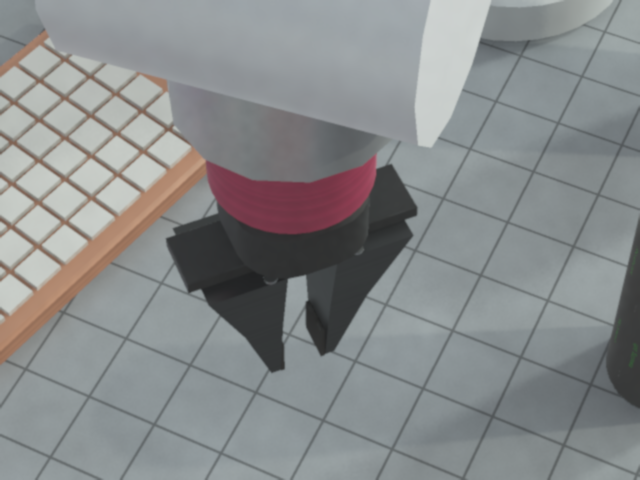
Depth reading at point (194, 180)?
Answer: 835 millimetres
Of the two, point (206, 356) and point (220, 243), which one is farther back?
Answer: point (206, 356)
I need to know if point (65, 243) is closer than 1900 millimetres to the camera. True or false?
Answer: true
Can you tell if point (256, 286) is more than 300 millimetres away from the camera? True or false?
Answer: true
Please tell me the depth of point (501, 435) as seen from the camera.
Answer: 753 millimetres
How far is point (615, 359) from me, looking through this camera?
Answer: 746 millimetres
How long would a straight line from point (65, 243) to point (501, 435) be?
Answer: 233 millimetres
